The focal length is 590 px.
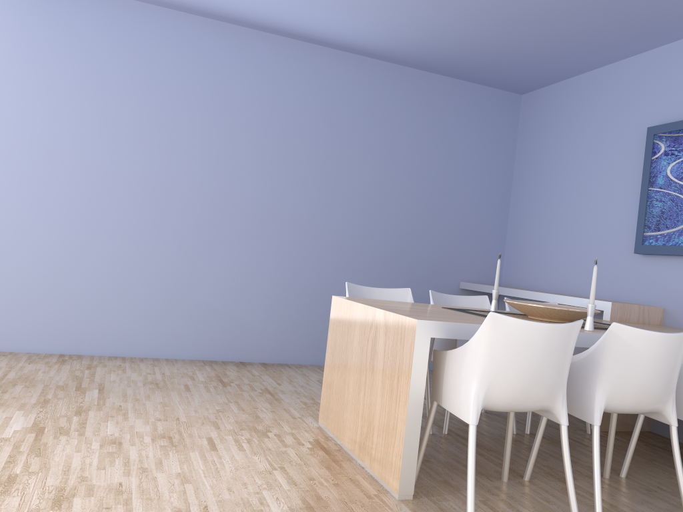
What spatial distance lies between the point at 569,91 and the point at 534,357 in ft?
11.9

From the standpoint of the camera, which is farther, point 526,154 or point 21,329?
point 526,154

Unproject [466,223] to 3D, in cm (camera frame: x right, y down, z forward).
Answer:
(117, -30, 555)

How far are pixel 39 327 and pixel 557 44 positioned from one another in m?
4.35

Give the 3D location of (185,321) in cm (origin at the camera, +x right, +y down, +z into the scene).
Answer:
(-123, 51, 467)

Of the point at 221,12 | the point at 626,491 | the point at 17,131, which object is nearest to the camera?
the point at 626,491

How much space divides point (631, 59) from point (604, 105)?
0.38 m

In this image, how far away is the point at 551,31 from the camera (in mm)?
4200

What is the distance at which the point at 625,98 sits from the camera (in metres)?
4.51

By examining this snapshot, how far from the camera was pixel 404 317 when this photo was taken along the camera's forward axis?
8.03 feet

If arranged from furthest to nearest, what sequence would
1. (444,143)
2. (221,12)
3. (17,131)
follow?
1. (444,143)
2. (221,12)
3. (17,131)

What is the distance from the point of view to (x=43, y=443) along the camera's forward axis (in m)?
2.53

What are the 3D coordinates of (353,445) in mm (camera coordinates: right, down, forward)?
(58, 896, 2793)

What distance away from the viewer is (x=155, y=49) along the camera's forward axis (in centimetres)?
453

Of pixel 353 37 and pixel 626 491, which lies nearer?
pixel 626 491

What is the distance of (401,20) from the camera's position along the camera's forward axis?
4292mm

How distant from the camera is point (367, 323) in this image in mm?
2790

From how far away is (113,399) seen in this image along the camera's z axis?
333 centimetres

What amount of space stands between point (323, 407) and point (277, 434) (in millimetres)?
317

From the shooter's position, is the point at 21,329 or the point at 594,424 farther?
the point at 21,329

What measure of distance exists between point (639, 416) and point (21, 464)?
109 inches

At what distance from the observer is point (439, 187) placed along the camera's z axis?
17.8 ft

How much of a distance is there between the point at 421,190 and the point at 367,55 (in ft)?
4.15
